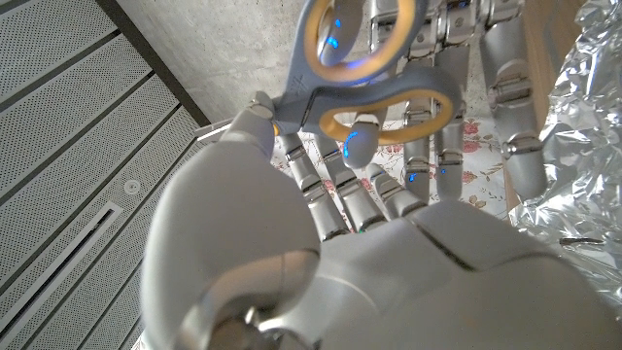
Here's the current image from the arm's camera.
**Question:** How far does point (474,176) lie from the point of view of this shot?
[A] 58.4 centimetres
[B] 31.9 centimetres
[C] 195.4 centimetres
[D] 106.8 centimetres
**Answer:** [A]

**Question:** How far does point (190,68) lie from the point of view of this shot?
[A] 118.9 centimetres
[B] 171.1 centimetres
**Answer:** [A]

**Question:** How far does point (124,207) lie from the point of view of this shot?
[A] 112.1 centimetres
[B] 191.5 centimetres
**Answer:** [A]

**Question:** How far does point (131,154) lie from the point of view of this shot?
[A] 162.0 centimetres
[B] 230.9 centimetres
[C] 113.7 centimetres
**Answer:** [C]

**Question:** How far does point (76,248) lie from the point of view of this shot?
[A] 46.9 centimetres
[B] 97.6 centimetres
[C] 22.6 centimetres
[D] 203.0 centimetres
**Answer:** [B]

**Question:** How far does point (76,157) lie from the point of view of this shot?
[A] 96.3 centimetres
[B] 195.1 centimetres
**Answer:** [A]

